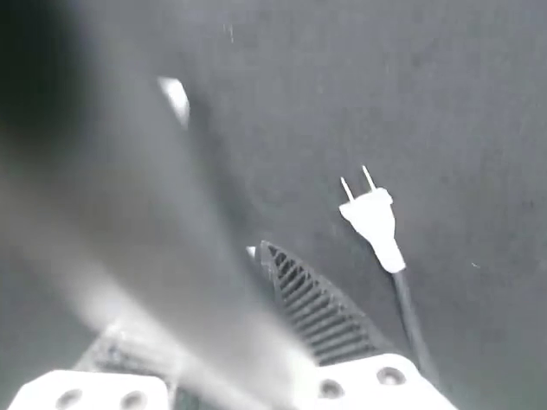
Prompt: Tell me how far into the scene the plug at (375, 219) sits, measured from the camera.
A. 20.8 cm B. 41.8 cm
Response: A.

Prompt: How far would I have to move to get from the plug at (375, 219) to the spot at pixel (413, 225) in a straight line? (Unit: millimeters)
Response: 21 mm

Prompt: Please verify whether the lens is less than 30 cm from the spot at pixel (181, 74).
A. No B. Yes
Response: B.

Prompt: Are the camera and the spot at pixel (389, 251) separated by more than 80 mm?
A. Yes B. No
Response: A.

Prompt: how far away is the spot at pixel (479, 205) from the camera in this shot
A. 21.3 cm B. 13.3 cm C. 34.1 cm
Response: A.

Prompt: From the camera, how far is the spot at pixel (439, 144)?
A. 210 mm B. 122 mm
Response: A.

